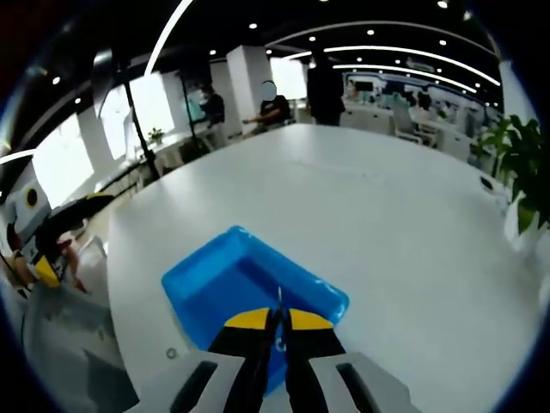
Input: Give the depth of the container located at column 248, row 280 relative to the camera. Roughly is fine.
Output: 9 in
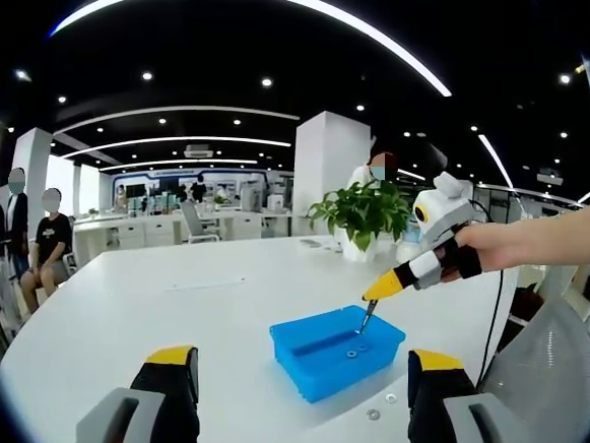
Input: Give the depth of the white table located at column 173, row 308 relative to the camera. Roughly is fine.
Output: 16 in
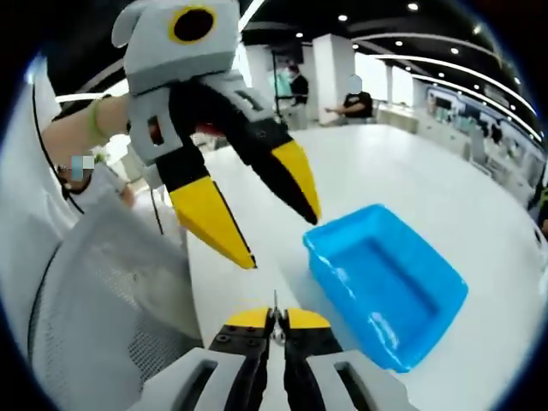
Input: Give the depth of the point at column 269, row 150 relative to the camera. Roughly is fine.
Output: 4 in
